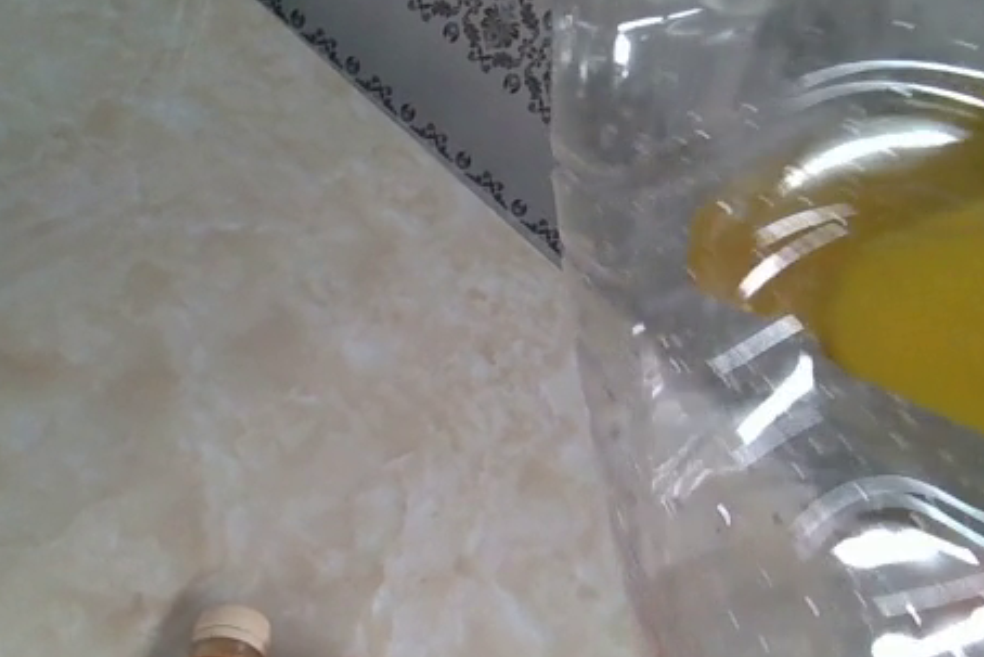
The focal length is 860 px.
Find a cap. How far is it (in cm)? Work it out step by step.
Pixel: (241, 623)
Opposite edges: (199, 619), (269, 633)
Size in pixels = sqrt((269 - 199)**2 + (633 - 619)**2) = 71 px
True size ~ 3.0 cm
Distance from the camera = focal length * true size / size in pixels = 860 * 3.0 / 71 = 36.3 cm
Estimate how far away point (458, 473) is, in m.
0.485
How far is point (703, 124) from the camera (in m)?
0.111
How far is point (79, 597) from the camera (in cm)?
36.7
